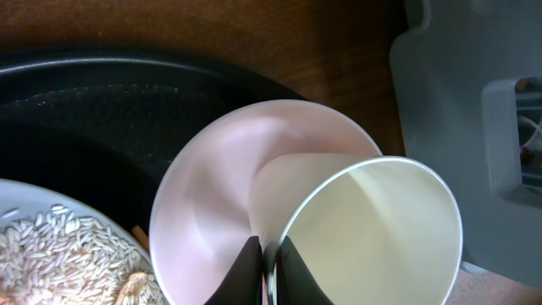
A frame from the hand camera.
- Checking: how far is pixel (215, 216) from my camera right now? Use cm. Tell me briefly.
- From the lens, pixel (215, 216) is about 15.3 cm away.
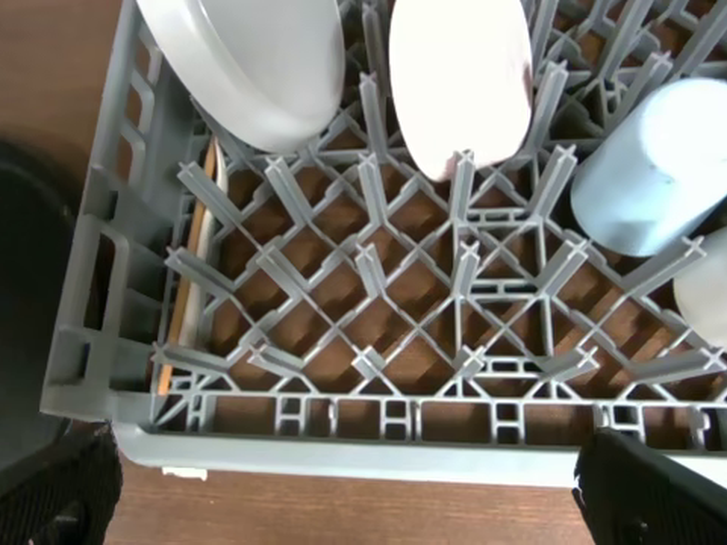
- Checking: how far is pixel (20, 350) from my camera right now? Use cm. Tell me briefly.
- From the lens, pixel (20, 350) is about 36.4 cm away.
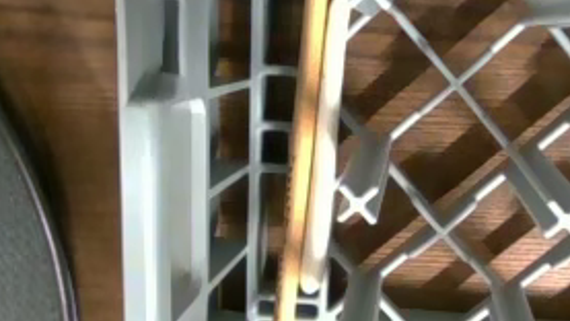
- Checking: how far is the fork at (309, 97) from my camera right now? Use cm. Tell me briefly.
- From the lens, the fork at (309, 97) is about 22.7 cm away.
